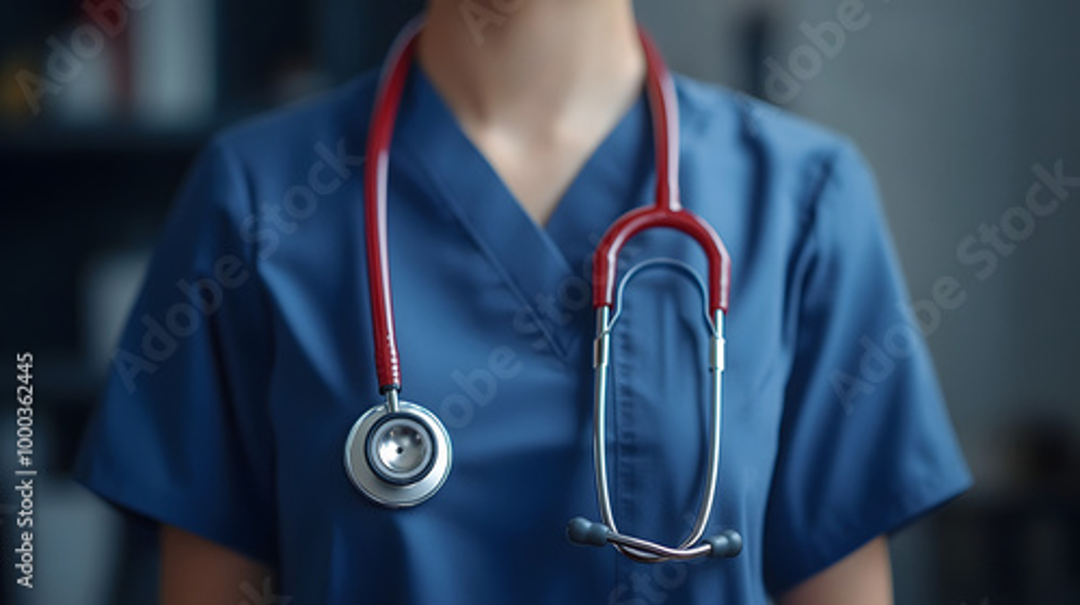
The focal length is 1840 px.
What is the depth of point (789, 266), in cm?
100.7
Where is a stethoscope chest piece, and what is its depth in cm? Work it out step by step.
Position in the image: (398, 454)
Edge pixels: (346, 456), (450, 454)
Apparent size = sqrt((450 - 346)**2 + (456 - 454)**2) = 104 px
Physical size ~ 5.2 cm
Distance from the camera = focal length * physical size / apparent size = 1840 * 5.2 / 104 = 92.0 cm
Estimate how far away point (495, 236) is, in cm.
99.3
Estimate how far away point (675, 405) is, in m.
0.95
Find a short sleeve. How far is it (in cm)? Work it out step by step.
Position in the image: (852, 394)
Edge pixels: (847, 554), (856, 152)
Apparent size = sqrt((856 - 847)**2 + (554 - 152)**2) = 402 px
Physical size ~ 21.9 cm
Distance from the camera = focal length * physical size / apparent size = 1840 * 21.9 / 402 = 100.2 cm
